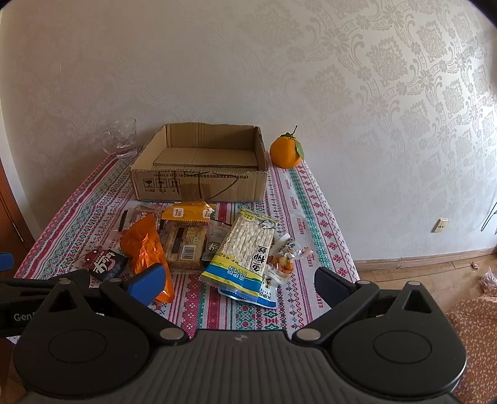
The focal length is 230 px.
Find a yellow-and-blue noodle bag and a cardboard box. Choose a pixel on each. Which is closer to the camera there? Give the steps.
Yellow-and-blue noodle bag: pixel (245, 252), depth: about 30.1 cm
Cardboard box: pixel (198, 183), depth: about 39.1 cm
Compare the depths: 30.1 < 39.1
Closer to the camera: yellow-and-blue noodle bag
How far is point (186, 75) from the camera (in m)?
0.498
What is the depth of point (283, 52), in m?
0.466
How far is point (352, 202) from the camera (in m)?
0.756
